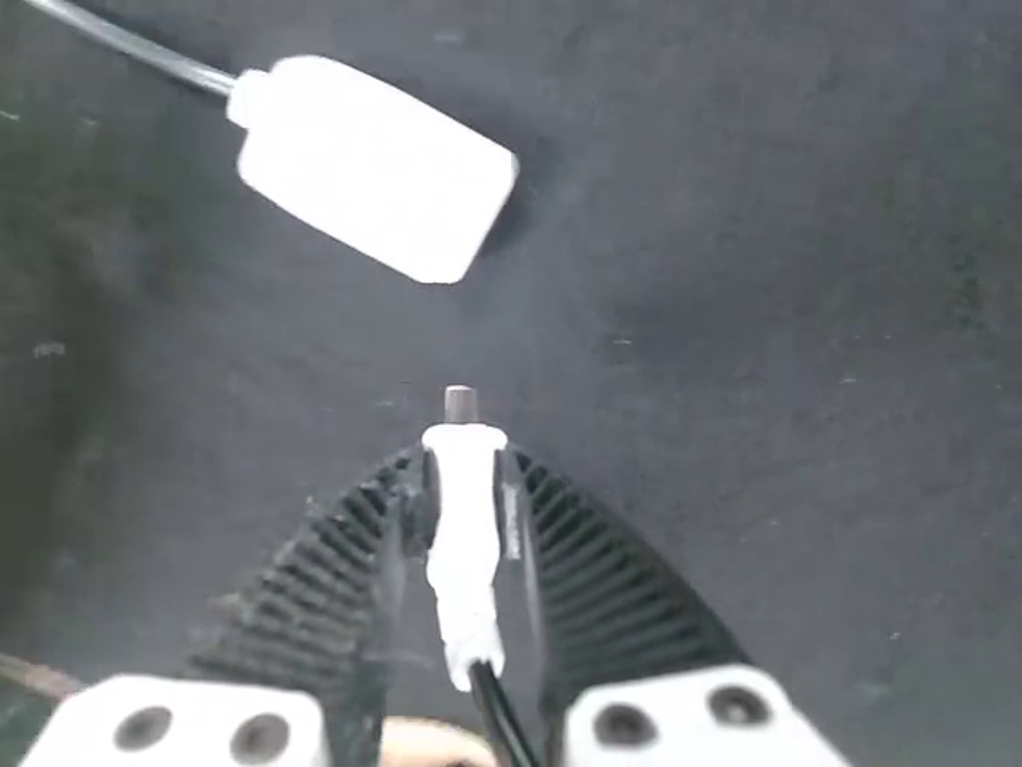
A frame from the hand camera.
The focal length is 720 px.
**How much jaw opening does the white plug at 348,152 require?**
about 34 mm

**Measure longest side of the white plug at 348,152.**
about 64 mm

